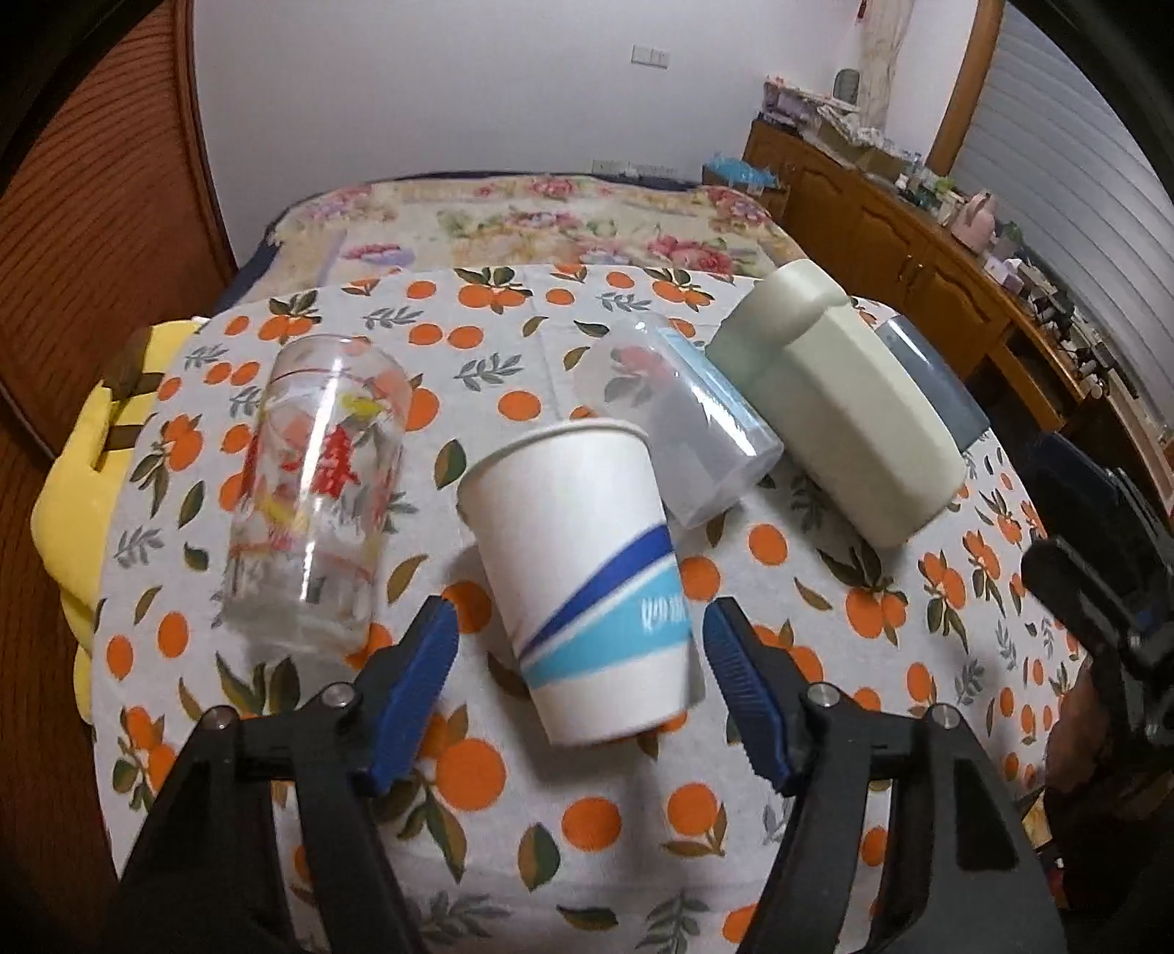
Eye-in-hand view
Prompt: Scanning the image from right to left, is the cream cup near <836, 412> passed before the white paper cup near <588, 573>?
Response: Yes.

Prompt: If only the right half of the picture were blacked out, would the cream cup near <836, 412> be mostly blacked out too?
Response: Yes.

Prompt: If the camera focused exactly on the white paper cup near <588, 573>, would the cream cup near <836, 412> be blurred because it lies in front of the focus or behind the focus?
Response: Behind the focus.

Prompt: For a time-of-flight sensor at the lens, would the white paper cup near <588, 573> or the cream cup near <836, 412> return its echo later? Answer the cream cup near <836, 412> or the white paper cup near <588, 573>.
Response: The cream cup.

Prompt: Would the wooden cabinet near <916, 243> appear on the left or right if this photo were shown unmirrored?
Response: Right.

